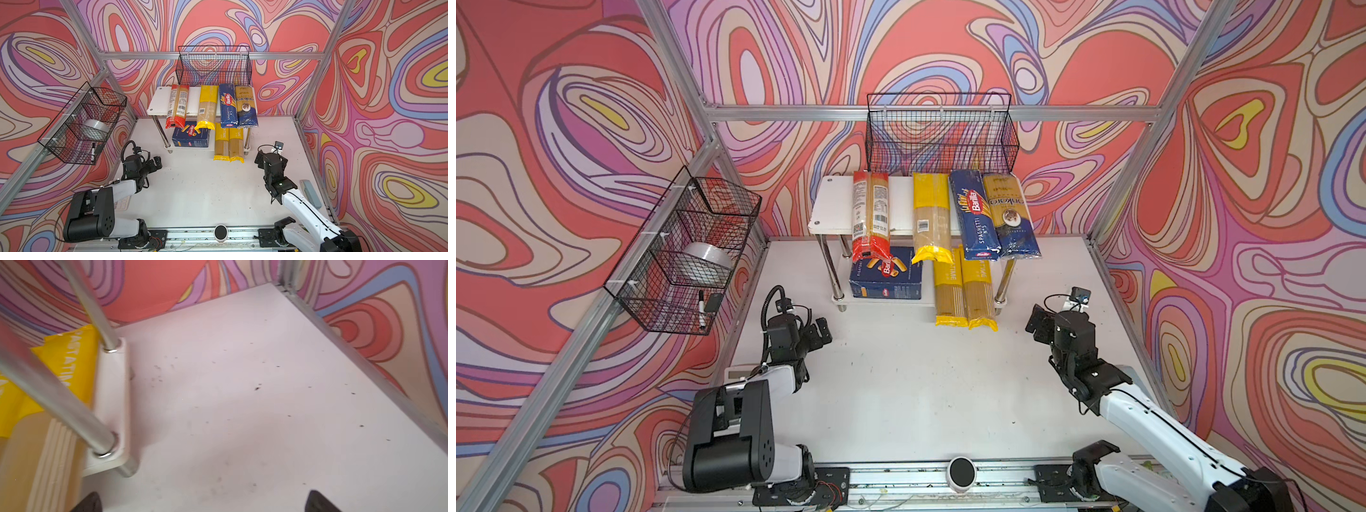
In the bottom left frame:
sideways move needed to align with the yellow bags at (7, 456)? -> left: 18.2cm
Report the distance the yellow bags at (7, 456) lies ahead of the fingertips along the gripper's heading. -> 9.4cm
